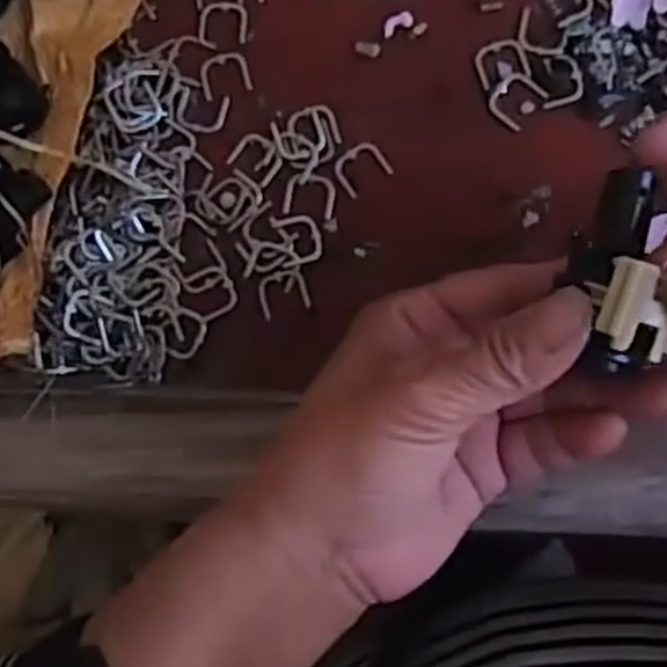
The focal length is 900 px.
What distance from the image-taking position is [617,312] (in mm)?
212

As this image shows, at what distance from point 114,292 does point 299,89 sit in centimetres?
10.4

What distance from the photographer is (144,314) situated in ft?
1.098

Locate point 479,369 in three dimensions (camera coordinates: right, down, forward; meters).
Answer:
(0.037, 0.009, 0.229)

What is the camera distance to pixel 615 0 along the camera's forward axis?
32.4cm

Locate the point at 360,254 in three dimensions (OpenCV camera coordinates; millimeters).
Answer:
(10, -30, 333)

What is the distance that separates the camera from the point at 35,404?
0.324 m

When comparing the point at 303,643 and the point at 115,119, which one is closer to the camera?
the point at 303,643

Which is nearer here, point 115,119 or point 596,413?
point 596,413

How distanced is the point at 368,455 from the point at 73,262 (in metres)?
0.157

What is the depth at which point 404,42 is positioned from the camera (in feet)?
1.100

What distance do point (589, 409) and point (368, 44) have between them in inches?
6.54

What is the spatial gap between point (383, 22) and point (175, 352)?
0.148m

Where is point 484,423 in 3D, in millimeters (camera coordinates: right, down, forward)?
(44, 26, 267)

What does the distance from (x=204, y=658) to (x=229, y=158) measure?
0.592 ft

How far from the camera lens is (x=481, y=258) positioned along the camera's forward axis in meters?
0.331

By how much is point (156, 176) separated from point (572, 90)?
0.519 ft

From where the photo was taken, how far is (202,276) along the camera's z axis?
1.104 ft

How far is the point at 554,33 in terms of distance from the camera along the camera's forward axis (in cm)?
33.0

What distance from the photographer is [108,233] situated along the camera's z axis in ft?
1.097
